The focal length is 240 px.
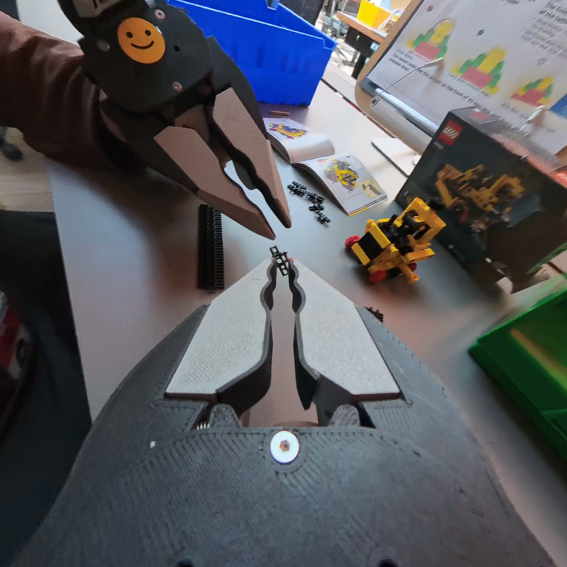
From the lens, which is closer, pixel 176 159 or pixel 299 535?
pixel 299 535

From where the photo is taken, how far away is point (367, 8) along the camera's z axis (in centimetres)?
179.7

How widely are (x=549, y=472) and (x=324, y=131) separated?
51.7 cm

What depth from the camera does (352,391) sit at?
0.212 feet

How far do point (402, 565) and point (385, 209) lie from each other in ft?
1.19

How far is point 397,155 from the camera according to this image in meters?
0.46

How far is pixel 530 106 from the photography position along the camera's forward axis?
287 mm

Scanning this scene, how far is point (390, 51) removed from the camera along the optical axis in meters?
0.37

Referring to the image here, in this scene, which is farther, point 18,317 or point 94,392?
point 18,317

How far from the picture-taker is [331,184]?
31.7cm

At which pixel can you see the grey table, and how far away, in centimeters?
(129, 233), 20.4 centimeters

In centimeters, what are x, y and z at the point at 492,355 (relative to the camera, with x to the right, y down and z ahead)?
(17.1, 5.9, 19.5)

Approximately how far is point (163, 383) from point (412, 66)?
20.12 inches

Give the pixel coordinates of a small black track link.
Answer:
(279, 261)

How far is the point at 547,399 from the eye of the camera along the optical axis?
17.2cm

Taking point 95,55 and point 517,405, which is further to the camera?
point 517,405

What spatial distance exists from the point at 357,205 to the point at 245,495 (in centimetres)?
33.0

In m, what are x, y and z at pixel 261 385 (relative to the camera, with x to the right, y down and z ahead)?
(-0.007, 0.031, 0.073)

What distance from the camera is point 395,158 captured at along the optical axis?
449 millimetres
